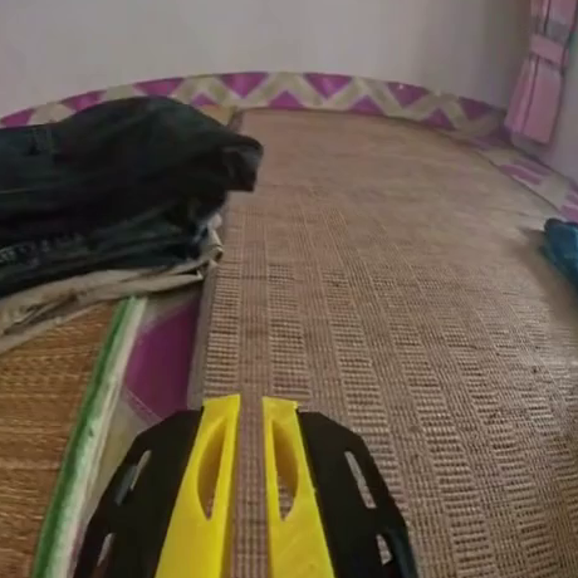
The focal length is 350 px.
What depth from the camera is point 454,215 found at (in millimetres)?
776

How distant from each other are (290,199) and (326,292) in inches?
12.97

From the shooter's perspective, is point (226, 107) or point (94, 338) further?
point (226, 107)

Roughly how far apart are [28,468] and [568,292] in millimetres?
853

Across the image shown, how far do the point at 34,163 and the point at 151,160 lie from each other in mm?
148

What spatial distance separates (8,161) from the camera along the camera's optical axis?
0.348m

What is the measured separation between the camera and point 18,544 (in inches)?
7.08

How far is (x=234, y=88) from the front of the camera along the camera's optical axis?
6.086 ft

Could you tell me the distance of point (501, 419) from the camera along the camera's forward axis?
1.080ft

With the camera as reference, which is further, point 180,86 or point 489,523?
point 180,86

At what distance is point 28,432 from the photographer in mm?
270

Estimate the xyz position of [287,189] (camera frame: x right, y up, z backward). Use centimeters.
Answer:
(-0.2, 22.3, -80.0)

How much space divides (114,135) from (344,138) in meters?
1.051

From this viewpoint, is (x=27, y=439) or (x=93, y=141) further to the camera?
(x=93, y=141)

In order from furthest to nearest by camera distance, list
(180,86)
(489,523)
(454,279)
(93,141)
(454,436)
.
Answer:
(180,86) → (454,279) → (93,141) → (454,436) → (489,523)

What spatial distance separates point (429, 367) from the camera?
38.3cm

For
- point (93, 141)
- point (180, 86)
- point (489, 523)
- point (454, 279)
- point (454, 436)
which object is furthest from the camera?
point (180, 86)

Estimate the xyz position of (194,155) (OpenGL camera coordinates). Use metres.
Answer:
(-0.103, 0.157, -0.396)

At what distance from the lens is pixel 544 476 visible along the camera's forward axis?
0.894ft

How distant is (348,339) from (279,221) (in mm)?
314

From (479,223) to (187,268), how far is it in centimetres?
64.1

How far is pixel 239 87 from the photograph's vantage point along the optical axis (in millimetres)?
1853

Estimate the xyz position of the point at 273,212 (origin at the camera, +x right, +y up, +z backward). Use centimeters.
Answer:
(-2.8, 14.5, -68.5)
